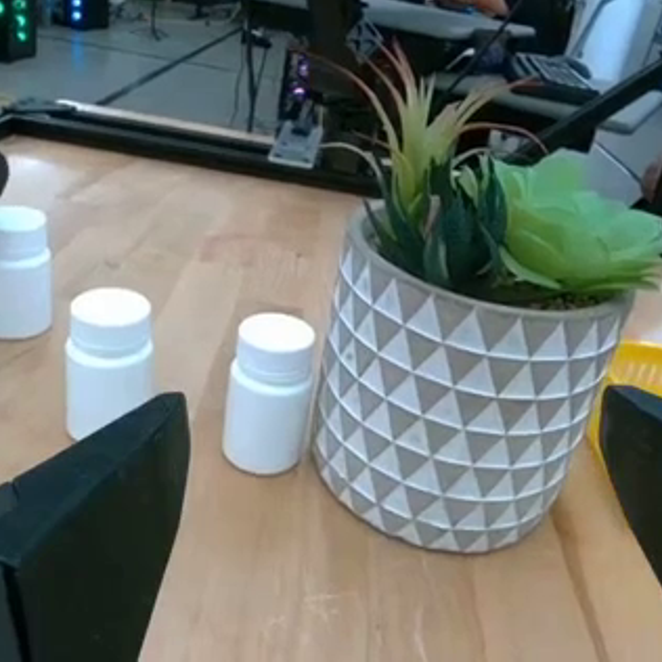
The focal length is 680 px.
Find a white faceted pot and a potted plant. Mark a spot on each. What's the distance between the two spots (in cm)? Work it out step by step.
White faceted pot: at (459, 376), depth: about 26.4 cm
Potted plant: at (497, 262), depth: about 25.6 cm
Offset across the image: about 4.5 cm
Depth offset = 26.4 - 25.6 = 0.8 cm
Total distance = sqrt(offset across the image^2 + depth offset^2) = sqrt(4.5^2 + 0.8^2) = 4.6 cm
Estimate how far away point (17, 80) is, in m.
3.804
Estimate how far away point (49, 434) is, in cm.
33.2
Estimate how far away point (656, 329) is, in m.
0.566
